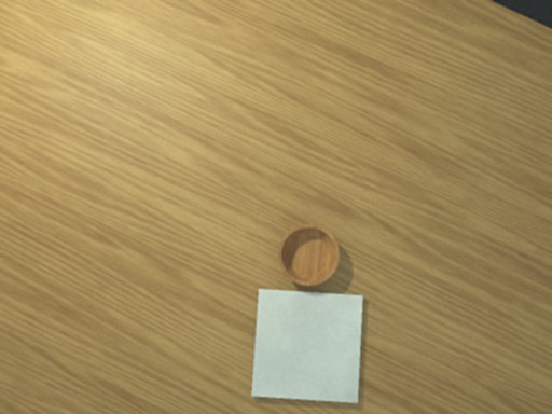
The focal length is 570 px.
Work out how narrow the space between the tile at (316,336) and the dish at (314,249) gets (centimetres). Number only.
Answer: 1.0
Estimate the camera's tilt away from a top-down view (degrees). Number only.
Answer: 6
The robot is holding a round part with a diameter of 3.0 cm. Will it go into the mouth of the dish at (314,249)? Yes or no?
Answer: Yes
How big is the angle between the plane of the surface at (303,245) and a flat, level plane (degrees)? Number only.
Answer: 0
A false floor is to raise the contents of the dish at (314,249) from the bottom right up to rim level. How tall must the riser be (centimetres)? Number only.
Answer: 1.6
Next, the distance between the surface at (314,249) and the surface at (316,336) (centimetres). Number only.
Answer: 9.0
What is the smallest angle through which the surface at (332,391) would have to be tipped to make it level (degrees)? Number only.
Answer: 0
